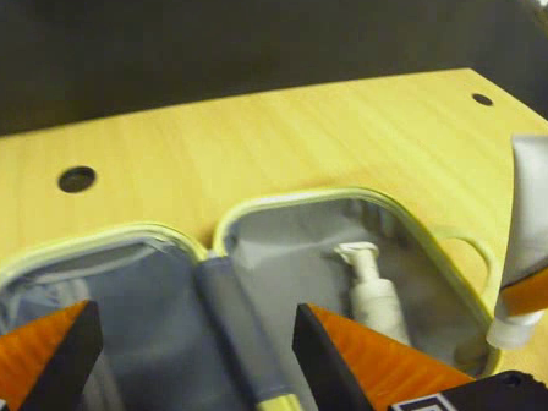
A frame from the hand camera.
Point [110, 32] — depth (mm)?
The camera is 420 mm from point [110, 32].
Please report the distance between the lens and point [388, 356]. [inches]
Roughly 4.5 in.
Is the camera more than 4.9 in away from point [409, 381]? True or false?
false
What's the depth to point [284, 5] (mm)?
The depth is 491 mm.
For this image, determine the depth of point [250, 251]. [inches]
13.6 in or so.
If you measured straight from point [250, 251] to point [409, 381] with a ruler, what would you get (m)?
About 0.254 m.
